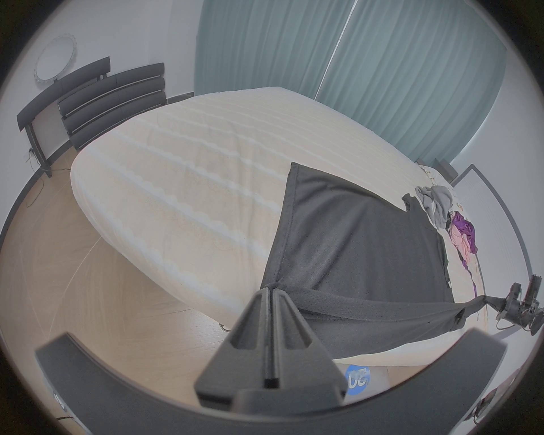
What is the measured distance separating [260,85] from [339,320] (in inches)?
77.77

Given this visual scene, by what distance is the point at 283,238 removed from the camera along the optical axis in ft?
0.670

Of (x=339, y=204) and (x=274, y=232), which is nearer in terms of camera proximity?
(x=274, y=232)

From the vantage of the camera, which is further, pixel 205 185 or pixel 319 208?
pixel 319 208

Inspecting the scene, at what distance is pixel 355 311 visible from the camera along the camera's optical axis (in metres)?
0.155

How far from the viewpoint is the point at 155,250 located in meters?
0.156

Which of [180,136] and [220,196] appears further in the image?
[180,136]

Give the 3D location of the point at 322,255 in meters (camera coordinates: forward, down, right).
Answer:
(0.199, 0.054, 0.072)

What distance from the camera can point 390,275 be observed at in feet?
0.688

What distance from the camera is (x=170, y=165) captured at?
22.6 cm

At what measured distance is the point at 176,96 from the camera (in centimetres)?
143.9

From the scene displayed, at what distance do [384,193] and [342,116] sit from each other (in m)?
0.865

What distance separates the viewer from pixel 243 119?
0.394m

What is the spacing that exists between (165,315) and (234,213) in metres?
0.522

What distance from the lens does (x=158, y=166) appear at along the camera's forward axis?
0.217 meters

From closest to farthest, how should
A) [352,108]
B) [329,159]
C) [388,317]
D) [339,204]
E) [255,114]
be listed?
1. [388,317]
2. [339,204]
3. [329,159]
4. [255,114]
5. [352,108]

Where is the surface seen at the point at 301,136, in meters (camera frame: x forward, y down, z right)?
(0.414, -0.251, 0.092)

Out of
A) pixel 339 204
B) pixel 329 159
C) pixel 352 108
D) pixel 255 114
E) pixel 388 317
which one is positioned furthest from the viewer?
pixel 352 108

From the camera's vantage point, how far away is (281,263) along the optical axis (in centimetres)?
18.2

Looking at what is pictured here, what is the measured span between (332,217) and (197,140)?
12.74 inches

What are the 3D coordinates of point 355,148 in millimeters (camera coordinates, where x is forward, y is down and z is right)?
(508, -278, 338)

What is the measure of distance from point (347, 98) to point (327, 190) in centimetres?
150.2

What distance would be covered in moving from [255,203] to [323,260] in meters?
0.132
